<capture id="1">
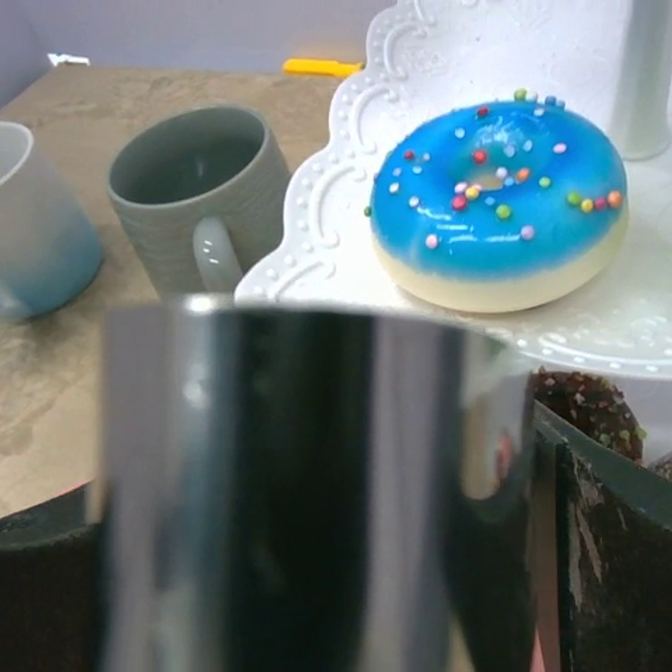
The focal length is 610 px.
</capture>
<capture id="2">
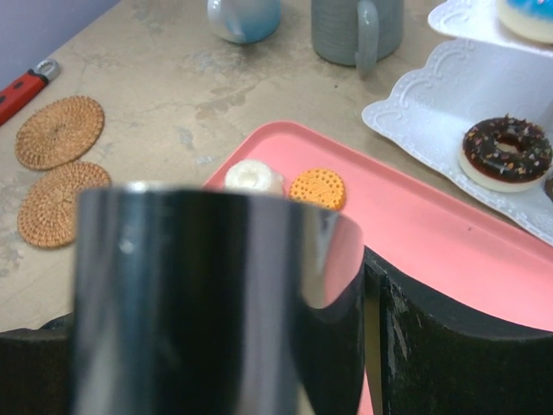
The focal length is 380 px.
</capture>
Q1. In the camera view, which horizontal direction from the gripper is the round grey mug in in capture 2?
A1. right

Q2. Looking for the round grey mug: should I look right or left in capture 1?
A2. left

